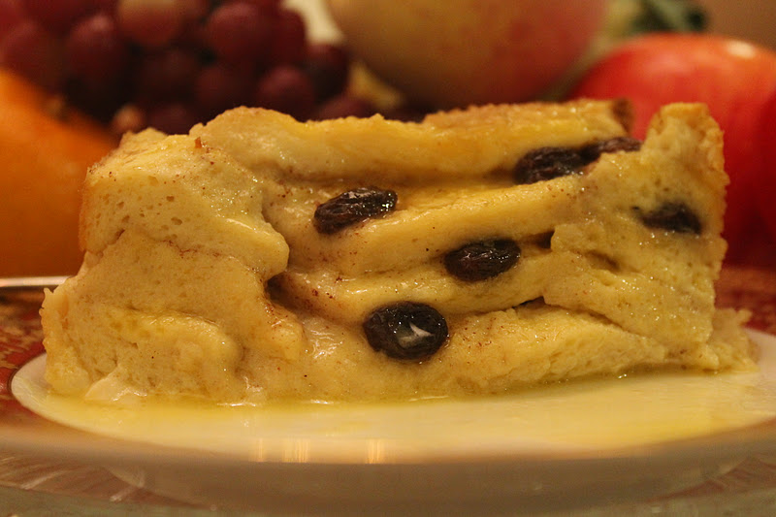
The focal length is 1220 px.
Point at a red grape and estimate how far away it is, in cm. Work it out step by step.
Position in the image: (97, 49)
Opposite edges: (88, 17), (106, 82)
Apparent size = √((106 - 88)² + (82 - 17)²) = 67 px
Actual size ≈ 1.6 cm
Distance from the camera = focal length × actual size / apparent size = 1220 × 1.6 / 67 = 29.1 cm
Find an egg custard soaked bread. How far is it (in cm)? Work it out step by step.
Position in the image: (396, 256)
Opposite edges: (47, 295), (721, 227)
Apparent size = √((721 - 47)² + (295 - 227)²) = 677 px
Actual size ≈ 10.8 cm
Distance from the camera = focal length × actual size / apparent size = 1220 × 10.8 / 677 = 19.5 cm
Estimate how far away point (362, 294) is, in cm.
19.0
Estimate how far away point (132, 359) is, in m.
0.19
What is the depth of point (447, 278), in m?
0.19
